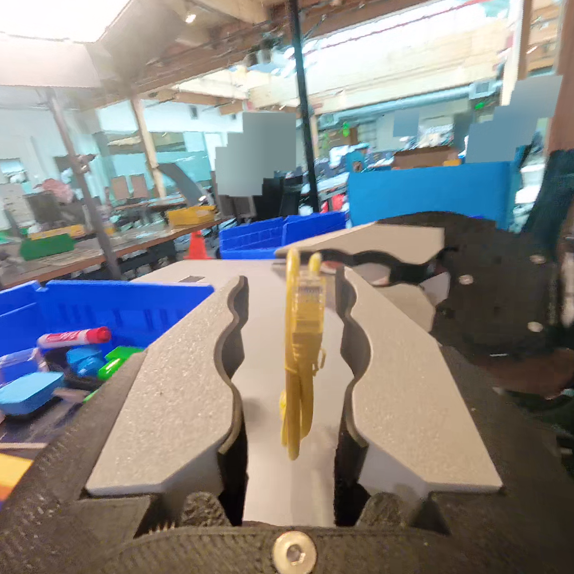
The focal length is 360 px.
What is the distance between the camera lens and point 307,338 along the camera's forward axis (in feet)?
0.448

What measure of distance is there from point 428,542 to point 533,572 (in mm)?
16

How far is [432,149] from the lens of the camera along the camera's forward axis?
109.3 cm

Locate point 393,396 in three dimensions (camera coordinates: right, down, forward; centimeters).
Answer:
(2.4, 2.5, 7.7)

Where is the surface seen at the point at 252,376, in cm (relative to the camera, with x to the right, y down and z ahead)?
(-3.5, 9.5, 35.9)

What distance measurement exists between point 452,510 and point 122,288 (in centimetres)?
38.1

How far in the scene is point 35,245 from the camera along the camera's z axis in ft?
6.739

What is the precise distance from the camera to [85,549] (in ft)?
0.171

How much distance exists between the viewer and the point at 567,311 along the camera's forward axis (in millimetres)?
173

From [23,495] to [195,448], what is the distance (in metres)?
0.029

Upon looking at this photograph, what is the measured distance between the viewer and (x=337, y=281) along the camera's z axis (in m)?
0.138

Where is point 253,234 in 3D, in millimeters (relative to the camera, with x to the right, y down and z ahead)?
(-91, -133, 993)

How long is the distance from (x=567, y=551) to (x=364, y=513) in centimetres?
3.0

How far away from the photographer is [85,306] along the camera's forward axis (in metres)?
0.413

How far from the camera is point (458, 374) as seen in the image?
0.083m

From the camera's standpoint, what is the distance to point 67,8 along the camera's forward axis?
0.610 metres
